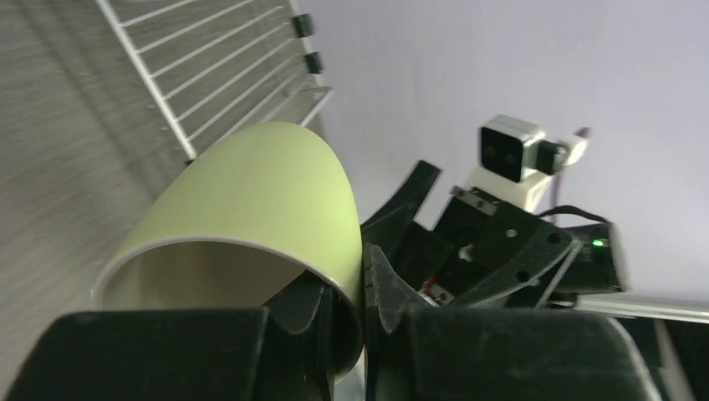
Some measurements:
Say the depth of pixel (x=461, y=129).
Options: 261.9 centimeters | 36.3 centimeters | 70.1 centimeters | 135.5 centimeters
70.1 centimeters
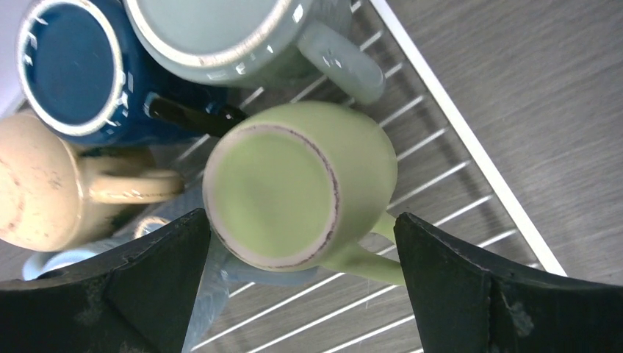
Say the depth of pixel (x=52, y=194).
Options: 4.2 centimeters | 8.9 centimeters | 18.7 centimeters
18.7 centimeters
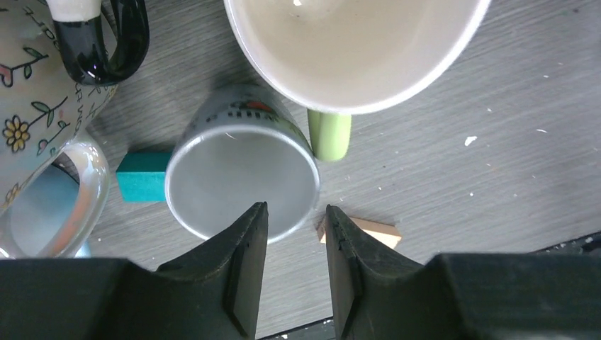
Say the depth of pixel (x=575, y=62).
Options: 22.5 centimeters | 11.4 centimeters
22.5 centimeters
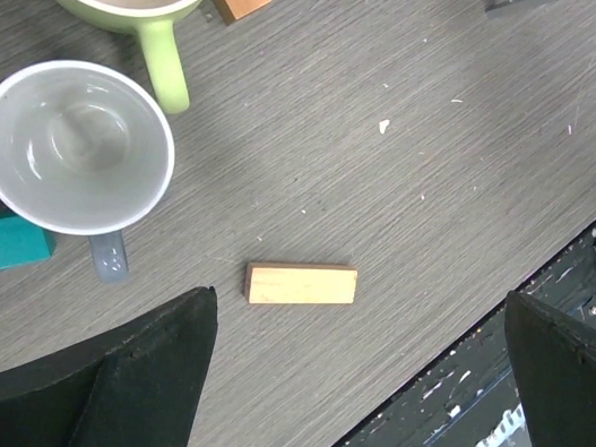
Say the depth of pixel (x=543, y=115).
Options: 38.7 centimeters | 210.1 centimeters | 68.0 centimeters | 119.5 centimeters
38.7 centimeters
